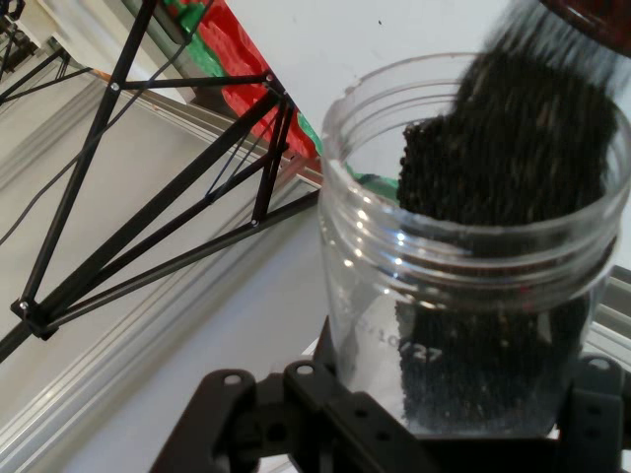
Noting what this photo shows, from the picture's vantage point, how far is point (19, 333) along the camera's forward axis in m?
0.698

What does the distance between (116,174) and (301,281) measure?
37.51 inches

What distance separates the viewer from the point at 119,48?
1.394m

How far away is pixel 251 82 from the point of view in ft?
2.648

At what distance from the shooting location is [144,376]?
96.3 centimetres

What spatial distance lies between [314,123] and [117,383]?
0.560 metres

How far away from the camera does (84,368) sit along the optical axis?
96.6cm

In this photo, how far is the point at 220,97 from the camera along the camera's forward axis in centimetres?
146.3

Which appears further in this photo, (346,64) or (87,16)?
(87,16)

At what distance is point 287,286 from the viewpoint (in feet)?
3.072

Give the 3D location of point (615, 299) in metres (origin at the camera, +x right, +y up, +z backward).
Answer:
(0.268, -0.056, -0.539)

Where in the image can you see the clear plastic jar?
[474, 256]

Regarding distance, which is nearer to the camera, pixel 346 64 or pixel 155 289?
pixel 346 64

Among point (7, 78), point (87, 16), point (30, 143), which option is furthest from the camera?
point (7, 78)

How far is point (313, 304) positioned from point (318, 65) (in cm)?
41.7

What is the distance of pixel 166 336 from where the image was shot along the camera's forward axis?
0.988 meters

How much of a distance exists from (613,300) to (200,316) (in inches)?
25.47

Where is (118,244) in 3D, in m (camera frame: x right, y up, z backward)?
(-0.246, -0.011, -0.746)
